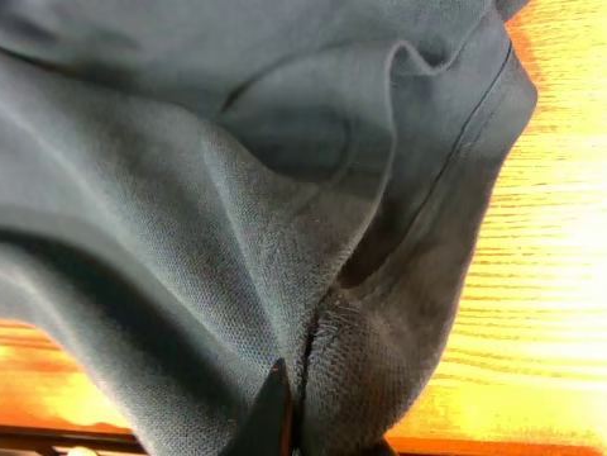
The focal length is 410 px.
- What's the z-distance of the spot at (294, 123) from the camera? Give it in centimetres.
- It's roughly 21.0 centimetres from the lens.
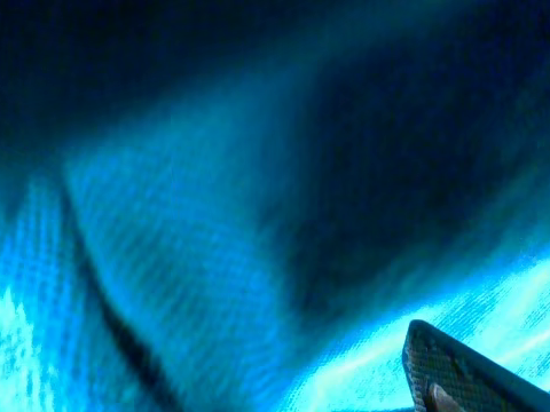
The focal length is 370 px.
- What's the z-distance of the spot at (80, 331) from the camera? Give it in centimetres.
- It's roughly 8.4 centimetres from the lens.
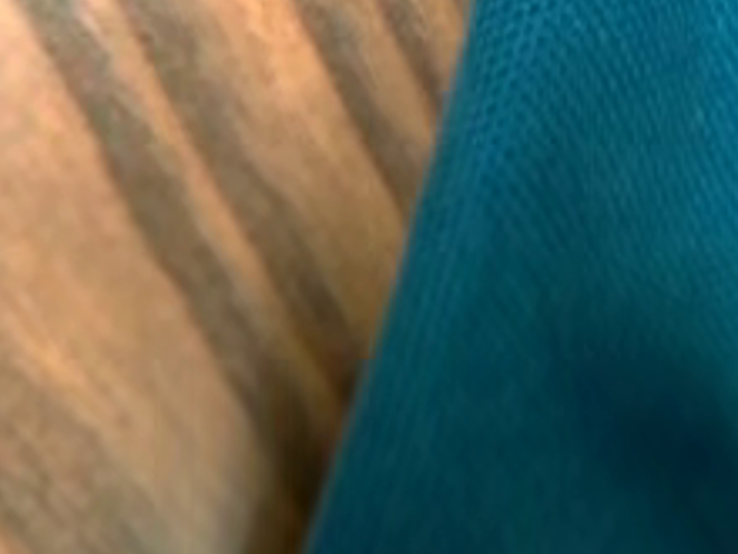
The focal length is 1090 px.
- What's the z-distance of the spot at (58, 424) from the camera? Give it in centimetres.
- It's roughly 9.9 centimetres from the lens.
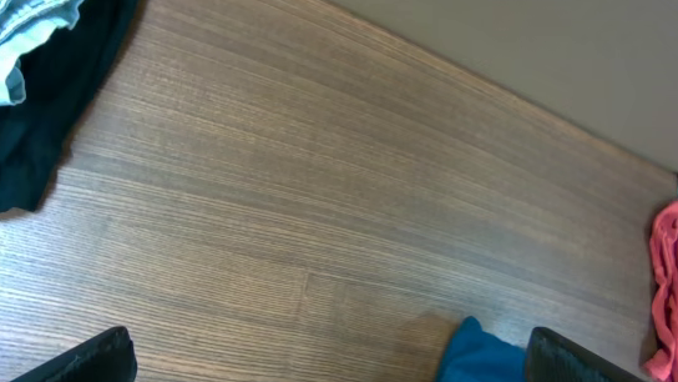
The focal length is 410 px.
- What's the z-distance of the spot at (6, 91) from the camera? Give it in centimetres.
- It's roughly 24.2 centimetres from the lens.
